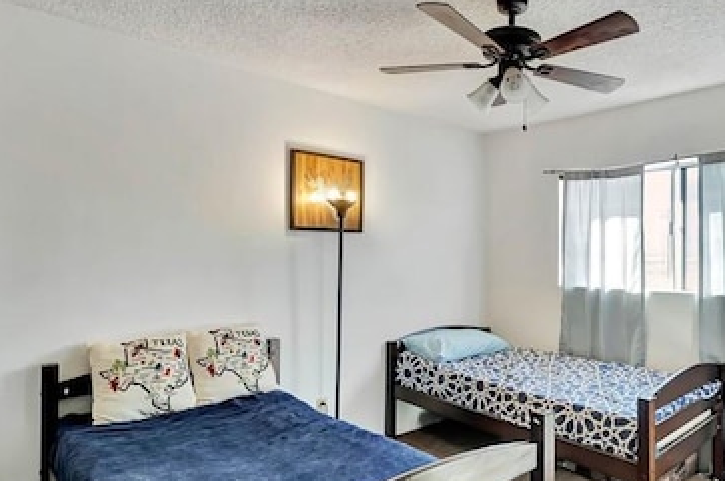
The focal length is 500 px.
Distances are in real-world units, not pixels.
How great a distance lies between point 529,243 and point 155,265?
2.91 m

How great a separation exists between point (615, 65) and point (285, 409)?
106 inches

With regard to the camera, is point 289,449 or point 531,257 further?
point 531,257

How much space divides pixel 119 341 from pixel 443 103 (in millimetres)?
2614

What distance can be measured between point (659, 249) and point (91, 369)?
357 cm

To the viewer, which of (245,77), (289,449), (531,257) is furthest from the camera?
(531,257)

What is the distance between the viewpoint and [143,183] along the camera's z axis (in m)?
2.94

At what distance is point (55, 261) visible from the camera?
270cm

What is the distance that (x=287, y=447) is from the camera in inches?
87.0

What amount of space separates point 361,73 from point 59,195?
5.77ft

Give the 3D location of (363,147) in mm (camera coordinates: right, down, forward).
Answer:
(39, -693, 3843)

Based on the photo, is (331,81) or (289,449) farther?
(331,81)

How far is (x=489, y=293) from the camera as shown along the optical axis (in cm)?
462

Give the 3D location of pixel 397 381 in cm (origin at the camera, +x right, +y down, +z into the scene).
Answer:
(30, 109, 384)

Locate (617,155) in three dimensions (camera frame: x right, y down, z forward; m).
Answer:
(1.96, -0.65, 3.63)

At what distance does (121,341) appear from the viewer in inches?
112

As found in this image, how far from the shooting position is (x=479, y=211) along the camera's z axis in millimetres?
4636

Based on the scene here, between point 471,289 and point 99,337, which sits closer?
point 99,337

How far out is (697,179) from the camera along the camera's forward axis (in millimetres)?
3122

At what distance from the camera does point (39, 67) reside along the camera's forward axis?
269cm

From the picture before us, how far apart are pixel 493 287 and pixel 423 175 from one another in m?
1.26

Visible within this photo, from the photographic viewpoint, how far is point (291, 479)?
192cm

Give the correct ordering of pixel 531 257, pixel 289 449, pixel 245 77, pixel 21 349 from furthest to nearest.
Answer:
1. pixel 531 257
2. pixel 245 77
3. pixel 21 349
4. pixel 289 449
